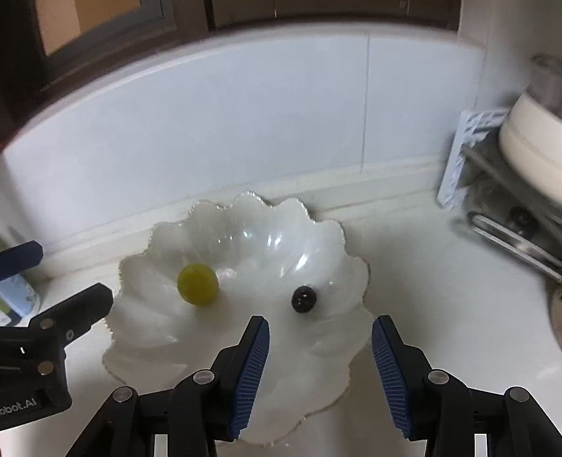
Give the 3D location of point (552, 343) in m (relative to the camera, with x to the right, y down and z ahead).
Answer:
(0.332, 0.140, 0.210)

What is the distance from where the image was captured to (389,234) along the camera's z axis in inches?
14.66

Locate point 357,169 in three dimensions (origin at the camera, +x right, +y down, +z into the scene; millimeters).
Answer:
(108, -86, 394)

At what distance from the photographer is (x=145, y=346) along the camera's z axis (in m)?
0.28

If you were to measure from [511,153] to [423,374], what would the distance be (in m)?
0.30

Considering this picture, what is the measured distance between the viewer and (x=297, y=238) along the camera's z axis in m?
0.33

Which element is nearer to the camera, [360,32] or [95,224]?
[360,32]

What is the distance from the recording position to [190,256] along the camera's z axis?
0.35m

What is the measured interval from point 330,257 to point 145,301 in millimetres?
225

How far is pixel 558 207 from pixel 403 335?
8.88 inches

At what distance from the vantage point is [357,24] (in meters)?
0.29

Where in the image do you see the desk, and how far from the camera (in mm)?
(455, 279), 306 mm

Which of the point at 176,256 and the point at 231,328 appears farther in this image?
the point at 176,256

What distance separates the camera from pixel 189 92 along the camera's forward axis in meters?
0.28

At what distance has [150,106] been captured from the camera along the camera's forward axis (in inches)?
11.08

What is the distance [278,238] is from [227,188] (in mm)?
104

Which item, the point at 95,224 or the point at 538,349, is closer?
the point at 538,349

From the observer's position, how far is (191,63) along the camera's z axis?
0.848ft
